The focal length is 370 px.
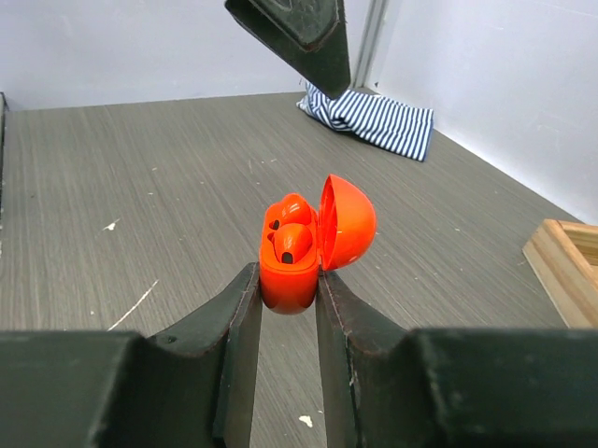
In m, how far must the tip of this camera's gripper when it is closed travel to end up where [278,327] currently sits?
0.188

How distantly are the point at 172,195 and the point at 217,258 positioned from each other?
120 millimetres

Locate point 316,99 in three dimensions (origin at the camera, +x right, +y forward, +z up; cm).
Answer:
(4.1, 67.4, 23.7)

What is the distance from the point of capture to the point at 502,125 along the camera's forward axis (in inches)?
25.05

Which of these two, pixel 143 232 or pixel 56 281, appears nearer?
pixel 56 281

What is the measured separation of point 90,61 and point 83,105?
7.9 cm

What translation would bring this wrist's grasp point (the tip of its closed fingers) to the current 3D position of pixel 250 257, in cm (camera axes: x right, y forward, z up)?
(-4.3, 23.5, -1.3)

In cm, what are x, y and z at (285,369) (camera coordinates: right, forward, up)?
(-0.7, 29.4, -11.3)

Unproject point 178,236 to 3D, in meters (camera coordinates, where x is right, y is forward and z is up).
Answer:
(-0.124, 0.394, -0.009)

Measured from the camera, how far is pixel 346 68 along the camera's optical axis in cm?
17.3

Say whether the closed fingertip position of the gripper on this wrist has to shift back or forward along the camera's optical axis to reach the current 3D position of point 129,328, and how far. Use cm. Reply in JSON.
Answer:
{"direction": "forward", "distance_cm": 15.4}

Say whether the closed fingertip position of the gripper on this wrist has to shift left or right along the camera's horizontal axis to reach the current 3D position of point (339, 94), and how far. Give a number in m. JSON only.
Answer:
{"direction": "right", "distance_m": 0.024}

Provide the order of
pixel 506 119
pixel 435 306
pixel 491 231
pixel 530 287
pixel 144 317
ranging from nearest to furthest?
pixel 144 317 < pixel 435 306 < pixel 530 287 < pixel 491 231 < pixel 506 119

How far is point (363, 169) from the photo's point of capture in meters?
0.559

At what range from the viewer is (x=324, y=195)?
0.460 ft

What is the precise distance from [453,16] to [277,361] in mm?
696

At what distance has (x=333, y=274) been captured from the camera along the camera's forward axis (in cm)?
12.9

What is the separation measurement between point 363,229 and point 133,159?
0.458 m

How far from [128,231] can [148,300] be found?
0.320 feet

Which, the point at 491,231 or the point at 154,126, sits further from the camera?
the point at 154,126

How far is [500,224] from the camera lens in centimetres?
49.6

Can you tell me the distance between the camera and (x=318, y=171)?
536 mm

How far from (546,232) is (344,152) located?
300 millimetres

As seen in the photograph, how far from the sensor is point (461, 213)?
503mm

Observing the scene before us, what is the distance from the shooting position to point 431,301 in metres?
0.371

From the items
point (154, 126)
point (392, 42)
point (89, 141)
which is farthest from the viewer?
point (392, 42)
